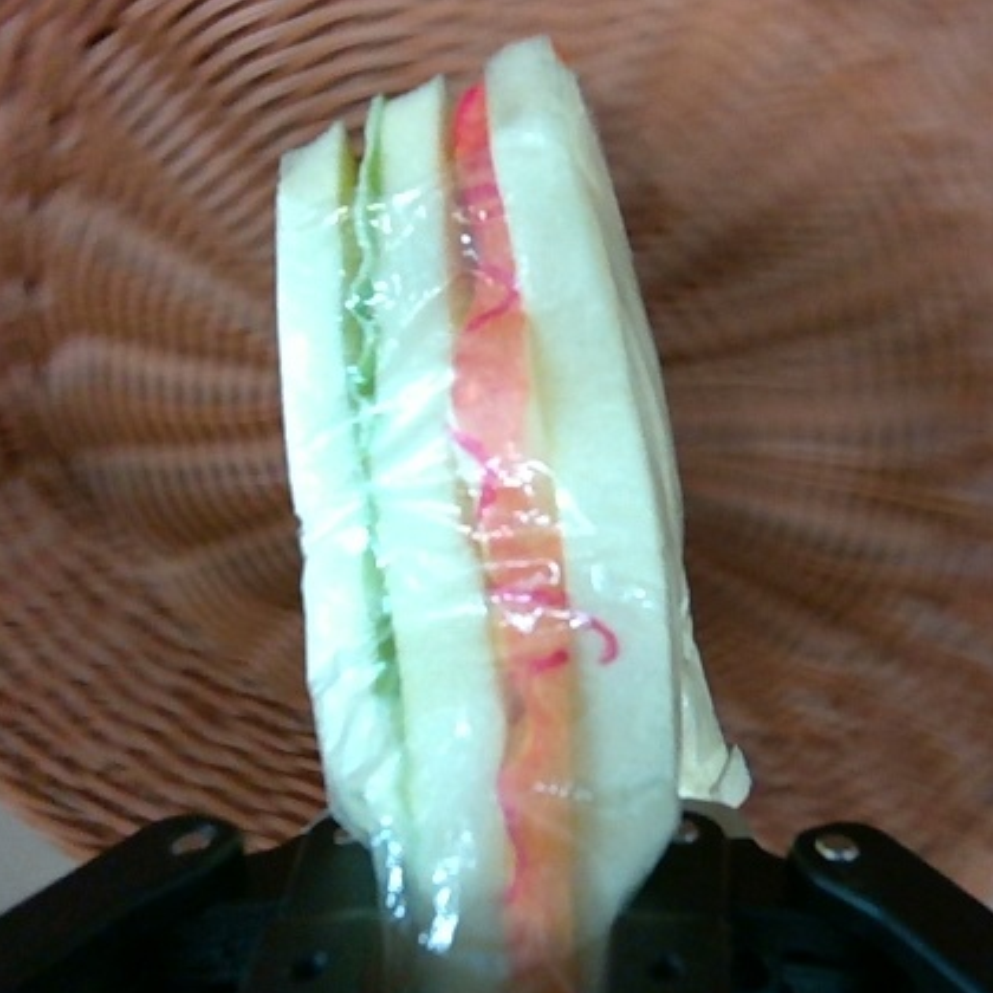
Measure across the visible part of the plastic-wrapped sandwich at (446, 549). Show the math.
Physical span ≈ 4.7 cm
Endpoints: (302, 581), (679, 499)
Apparent span = sqrt((679 - 302)^2 + (581 - 499)^2) = 386 px
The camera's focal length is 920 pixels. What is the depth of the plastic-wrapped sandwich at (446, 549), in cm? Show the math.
Distance = focal length * physical span / apparent span = 920 * 4.7 / 386 = 11.2 cm
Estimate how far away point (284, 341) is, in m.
0.114
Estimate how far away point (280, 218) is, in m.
0.117
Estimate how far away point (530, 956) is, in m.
0.101
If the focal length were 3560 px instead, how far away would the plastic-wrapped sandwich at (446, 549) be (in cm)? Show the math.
Distance = focal length * physical span / apparent span = 3560 * 4.7 / 386 = 43.3 cm
